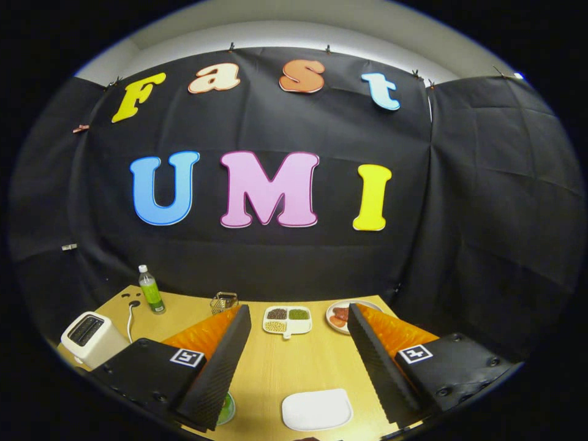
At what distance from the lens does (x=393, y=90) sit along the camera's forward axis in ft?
2.280

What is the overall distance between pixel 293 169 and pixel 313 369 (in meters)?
0.718

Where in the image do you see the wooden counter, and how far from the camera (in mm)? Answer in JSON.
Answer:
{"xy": [282, 367], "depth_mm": 371}

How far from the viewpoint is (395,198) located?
30.59 inches

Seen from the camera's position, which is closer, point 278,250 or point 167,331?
point 167,331

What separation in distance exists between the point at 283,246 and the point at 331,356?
0.469 meters

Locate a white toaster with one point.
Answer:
(90, 337)

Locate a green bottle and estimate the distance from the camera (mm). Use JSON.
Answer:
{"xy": [150, 290], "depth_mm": 512}

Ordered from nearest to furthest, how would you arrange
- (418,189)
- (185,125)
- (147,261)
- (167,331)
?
(167,331) < (185,125) < (147,261) < (418,189)

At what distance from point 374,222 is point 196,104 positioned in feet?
3.059

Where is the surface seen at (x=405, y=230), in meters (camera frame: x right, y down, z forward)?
(0.504, 0.048, 0.808)

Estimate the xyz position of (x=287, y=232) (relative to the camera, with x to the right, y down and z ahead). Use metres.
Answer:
(-0.024, 0.050, 0.738)

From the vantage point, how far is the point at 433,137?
767 mm

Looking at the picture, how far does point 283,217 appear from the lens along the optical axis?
72.5cm

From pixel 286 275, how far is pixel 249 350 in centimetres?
38.0

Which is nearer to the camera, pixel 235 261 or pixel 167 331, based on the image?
pixel 167 331

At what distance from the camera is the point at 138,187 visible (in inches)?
25.08

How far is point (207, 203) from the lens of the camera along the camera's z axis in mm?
688

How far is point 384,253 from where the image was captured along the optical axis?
0.808 metres

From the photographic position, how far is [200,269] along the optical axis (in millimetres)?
721
